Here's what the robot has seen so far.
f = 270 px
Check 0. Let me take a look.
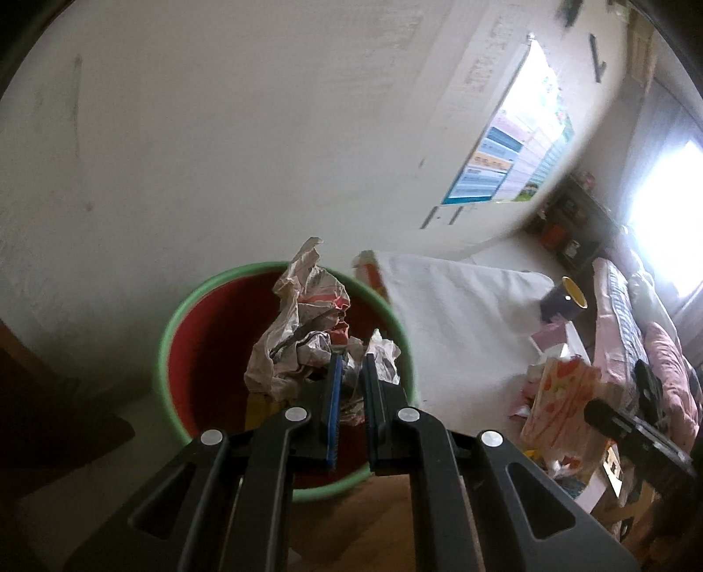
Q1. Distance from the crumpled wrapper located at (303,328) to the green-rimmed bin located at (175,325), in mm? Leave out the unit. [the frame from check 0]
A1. 153

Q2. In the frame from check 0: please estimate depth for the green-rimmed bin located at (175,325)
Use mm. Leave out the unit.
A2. 200

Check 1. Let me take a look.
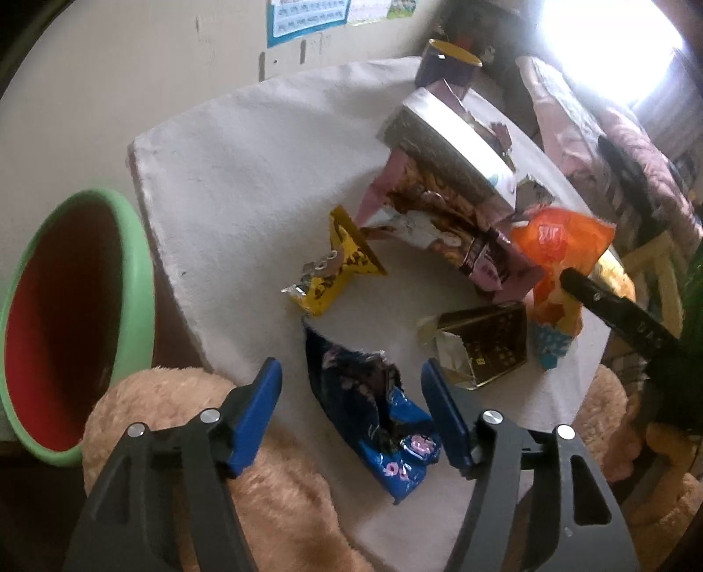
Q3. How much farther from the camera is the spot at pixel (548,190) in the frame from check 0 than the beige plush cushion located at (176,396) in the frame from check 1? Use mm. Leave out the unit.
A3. 1469

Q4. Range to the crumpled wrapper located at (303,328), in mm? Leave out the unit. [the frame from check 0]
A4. 124

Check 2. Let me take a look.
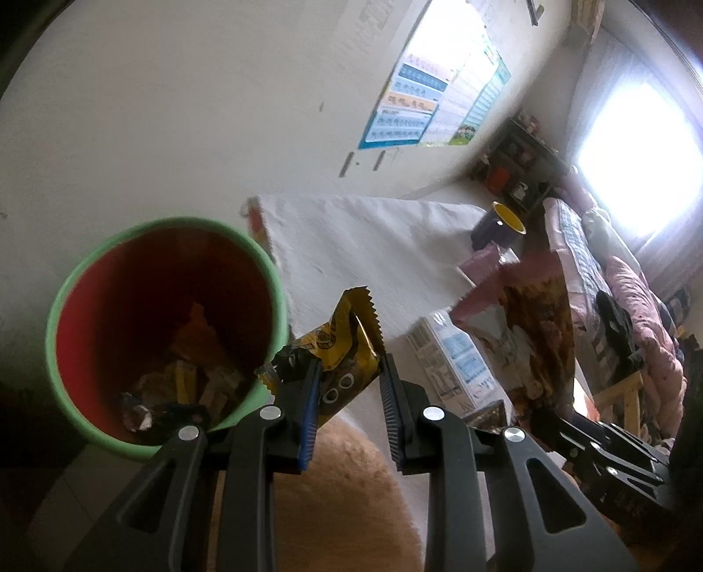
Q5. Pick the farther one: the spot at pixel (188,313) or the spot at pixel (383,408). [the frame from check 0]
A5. spot at pixel (188,313)

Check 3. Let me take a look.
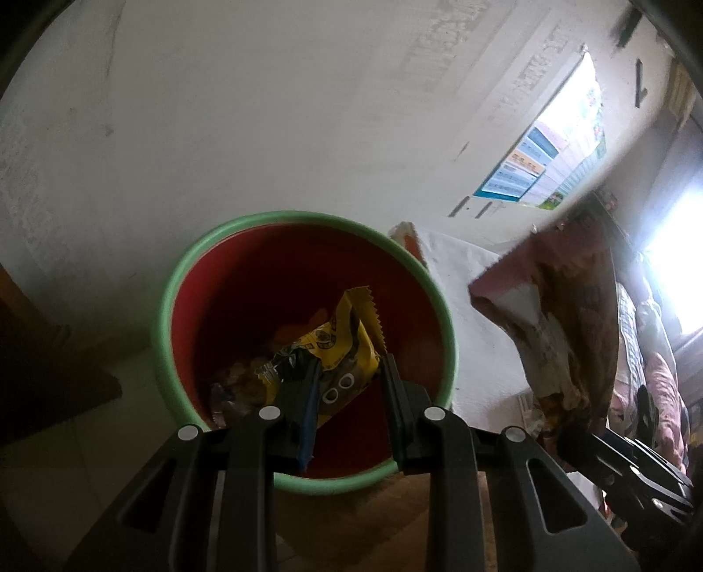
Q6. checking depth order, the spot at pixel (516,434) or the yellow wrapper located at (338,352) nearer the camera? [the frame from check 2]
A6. spot at pixel (516,434)

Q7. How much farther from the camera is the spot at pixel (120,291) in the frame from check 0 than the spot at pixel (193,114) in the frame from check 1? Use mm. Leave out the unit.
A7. 72

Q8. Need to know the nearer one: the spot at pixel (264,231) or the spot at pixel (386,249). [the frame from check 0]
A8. spot at pixel (264,231)

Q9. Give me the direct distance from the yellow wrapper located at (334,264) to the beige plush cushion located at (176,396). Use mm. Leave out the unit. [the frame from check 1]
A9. 104

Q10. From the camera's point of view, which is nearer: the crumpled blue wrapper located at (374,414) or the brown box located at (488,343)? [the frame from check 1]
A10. crumpled blue wrapper

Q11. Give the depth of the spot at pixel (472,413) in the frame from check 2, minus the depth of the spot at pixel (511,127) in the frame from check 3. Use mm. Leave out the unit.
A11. -190

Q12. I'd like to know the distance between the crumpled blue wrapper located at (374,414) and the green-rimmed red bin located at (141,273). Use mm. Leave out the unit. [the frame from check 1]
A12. 167

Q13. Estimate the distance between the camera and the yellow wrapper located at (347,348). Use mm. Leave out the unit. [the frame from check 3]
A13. 114

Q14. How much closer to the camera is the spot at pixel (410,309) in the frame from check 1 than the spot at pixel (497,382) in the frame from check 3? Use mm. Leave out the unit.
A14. 77

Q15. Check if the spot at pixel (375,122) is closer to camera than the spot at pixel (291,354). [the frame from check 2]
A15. No

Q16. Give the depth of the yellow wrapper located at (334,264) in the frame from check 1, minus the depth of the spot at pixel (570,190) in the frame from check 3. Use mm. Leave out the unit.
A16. -1007

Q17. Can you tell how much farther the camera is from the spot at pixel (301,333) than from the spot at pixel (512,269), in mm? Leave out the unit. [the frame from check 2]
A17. 118

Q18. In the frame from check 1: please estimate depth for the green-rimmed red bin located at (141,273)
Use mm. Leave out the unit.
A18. 137

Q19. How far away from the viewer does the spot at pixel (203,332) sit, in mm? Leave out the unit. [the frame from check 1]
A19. 156

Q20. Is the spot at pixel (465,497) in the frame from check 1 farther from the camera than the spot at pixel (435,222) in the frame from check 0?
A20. No

